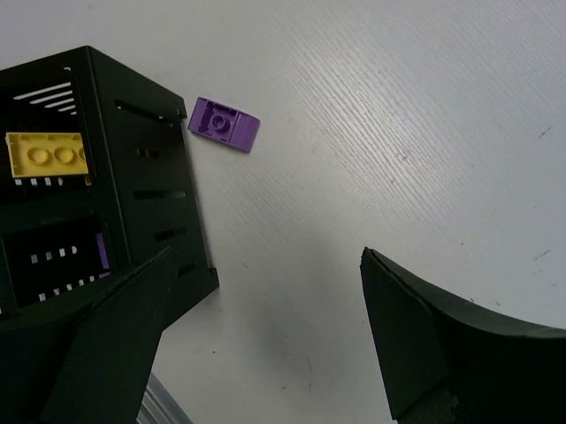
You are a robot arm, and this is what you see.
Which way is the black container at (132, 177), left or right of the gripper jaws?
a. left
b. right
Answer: a.
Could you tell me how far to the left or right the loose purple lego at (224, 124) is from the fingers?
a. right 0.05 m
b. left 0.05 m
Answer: b.
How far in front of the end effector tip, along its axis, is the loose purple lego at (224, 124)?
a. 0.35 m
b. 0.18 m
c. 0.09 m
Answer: b.
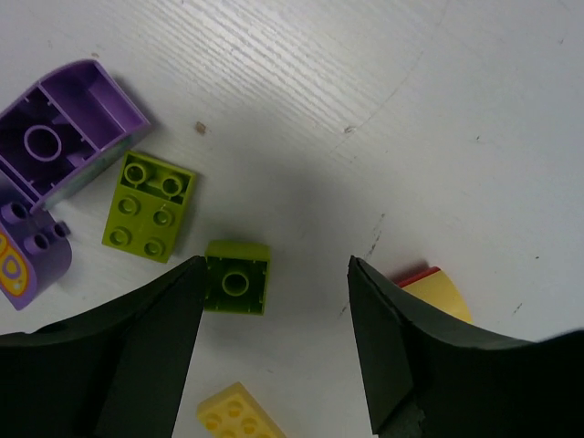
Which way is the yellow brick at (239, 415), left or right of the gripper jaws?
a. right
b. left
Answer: b.
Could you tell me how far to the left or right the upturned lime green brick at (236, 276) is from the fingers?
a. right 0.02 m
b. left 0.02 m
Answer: b.
